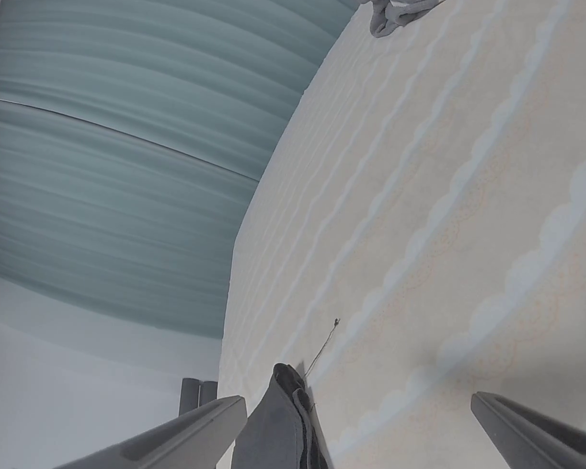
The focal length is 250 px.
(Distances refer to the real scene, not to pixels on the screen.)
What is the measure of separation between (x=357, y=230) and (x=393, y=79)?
224mm

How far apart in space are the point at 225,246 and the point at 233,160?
63.4cm

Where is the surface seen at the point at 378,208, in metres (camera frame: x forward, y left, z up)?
(0.223, -0.078, 0.026)

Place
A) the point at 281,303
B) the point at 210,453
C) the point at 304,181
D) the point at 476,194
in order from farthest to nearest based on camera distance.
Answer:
1. the point at 304,181
2. the point at 281,303
3. the point at 476,194
4. the point at 210,453

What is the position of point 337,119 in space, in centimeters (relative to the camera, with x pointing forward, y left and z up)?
(45.0, -7.4, 21.7)

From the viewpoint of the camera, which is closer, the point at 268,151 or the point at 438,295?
the point at 438,295

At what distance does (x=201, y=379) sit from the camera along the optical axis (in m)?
1.986

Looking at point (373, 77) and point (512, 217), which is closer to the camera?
point (512, 217)

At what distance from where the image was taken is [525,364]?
0.067 m

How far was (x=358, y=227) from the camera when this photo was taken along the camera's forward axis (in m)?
0.244

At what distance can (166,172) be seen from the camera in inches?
61.32

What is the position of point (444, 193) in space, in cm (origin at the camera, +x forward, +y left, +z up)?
(15.2, -10.3, 3.2)

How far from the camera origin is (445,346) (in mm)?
109

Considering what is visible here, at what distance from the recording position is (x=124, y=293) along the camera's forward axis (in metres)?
1.992

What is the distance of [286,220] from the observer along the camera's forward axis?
52.0 centimetres

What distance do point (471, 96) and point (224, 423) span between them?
10.07 inches

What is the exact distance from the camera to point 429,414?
9.9cm

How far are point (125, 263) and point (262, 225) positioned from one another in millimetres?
1667

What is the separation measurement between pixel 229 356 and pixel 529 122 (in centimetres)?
79.5

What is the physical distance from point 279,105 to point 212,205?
759 mm

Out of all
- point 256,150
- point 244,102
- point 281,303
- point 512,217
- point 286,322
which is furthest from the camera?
point 256,150

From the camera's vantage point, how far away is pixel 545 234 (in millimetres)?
79

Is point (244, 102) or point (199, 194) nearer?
point (244, 102)
